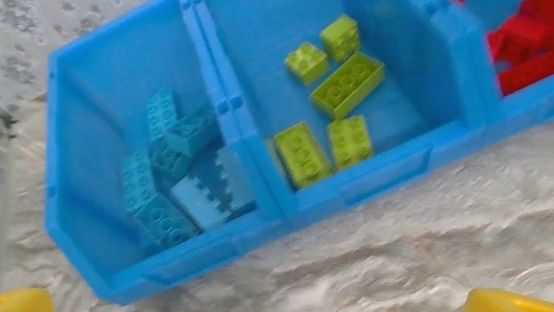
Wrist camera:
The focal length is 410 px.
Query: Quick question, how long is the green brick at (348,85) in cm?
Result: Approximately 6.9 cm
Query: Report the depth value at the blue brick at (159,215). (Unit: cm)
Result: Approximately 36.8 cm
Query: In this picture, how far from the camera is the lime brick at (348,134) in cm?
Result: Approximately 35.7 cm
